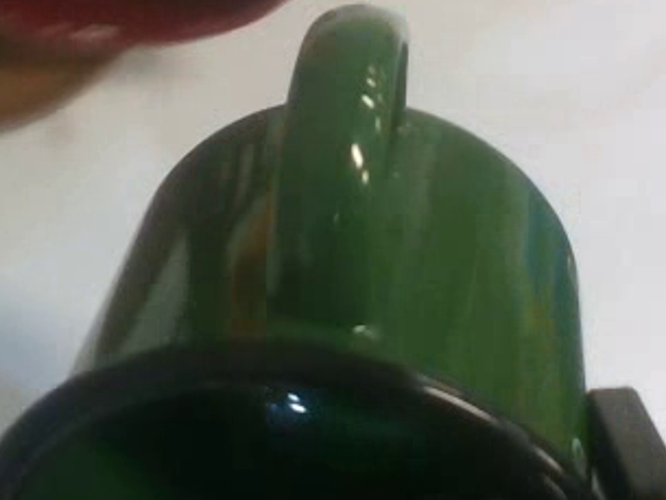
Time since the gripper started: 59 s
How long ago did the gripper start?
The gripper started 59 s ago.
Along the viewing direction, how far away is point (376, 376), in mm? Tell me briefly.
134 millimeters, roughly.
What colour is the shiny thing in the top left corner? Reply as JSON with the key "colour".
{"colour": "red"}
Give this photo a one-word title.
Mug
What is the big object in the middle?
It is a shiny green mug with its handle pointing up.
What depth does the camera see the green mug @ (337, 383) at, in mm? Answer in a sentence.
That's 134 millimeters.
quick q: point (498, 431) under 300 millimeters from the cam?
Yes
